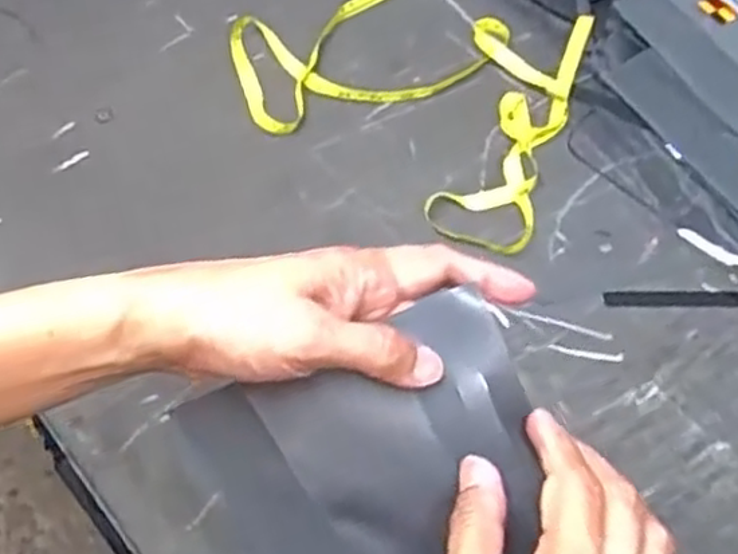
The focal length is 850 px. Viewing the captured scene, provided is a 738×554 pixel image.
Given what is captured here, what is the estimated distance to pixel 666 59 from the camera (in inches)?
27.47

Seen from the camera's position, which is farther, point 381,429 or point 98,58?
point 98,58

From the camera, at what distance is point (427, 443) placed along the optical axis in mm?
398

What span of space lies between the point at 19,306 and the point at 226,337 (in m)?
0.090

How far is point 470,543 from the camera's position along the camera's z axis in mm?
344

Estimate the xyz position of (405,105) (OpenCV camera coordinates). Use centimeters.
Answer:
(3.0, -13.8, 68.2)

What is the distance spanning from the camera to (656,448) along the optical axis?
546mm

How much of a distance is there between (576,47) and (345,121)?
20.9cm

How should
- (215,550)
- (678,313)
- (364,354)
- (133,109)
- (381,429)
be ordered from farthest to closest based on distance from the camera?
(133,109)
(678,313)
(215,550)
(381,429)
(364,354)

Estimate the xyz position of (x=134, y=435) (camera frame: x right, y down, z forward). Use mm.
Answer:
(-149, 100, 535)

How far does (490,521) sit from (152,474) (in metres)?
0.253

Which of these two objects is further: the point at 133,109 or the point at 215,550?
the point at 133,109

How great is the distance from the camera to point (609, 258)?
0.617m

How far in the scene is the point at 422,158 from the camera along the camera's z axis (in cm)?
65.3

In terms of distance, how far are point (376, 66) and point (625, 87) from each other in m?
0.204

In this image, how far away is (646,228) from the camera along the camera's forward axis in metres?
0.629

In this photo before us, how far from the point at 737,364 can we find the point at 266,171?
0.360 metres

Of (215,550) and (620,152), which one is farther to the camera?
(620,152)

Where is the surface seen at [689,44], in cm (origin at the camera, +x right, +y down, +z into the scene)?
(26.4, -19.2, 70.5)

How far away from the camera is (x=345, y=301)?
0.369 metres

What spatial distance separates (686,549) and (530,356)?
0.490 ft

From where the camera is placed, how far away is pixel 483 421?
38.8cm

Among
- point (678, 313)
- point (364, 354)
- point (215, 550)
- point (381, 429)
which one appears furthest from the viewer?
point (678, 313)
